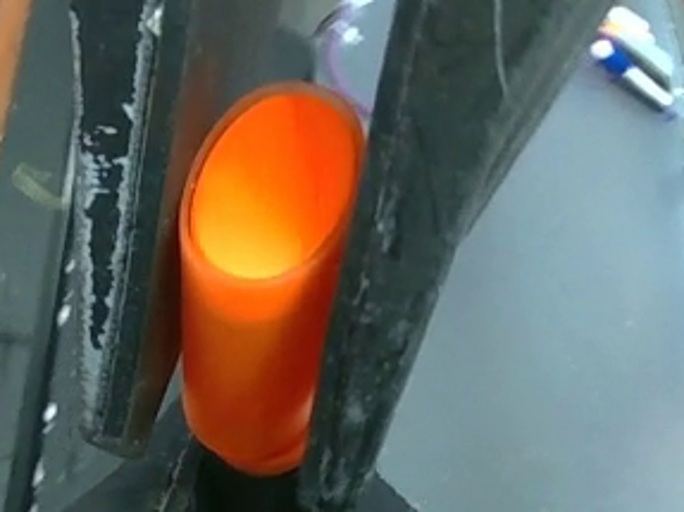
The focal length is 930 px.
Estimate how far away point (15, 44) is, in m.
0.420
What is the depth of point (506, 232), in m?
0.580
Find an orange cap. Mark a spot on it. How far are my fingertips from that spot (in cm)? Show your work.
Where the fingertips would meet: at (263, 411), depth ≈ 14.8 cm
Orange cap: at (270, 189), depth ≈ 8.2 cm
Forward = object depth - fingertip depth = 8.2 - 14.8 = -6.6 cm
Right of the fingertips ≈ 0.4 cm
Down from the fingertips ≈ -3.0 cm
Straight-line distance = √(forward² + right² + down²) = √((-6.6)² + 0.4² + (-3.0)²) = 7.3 cm
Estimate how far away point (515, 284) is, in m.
0.564
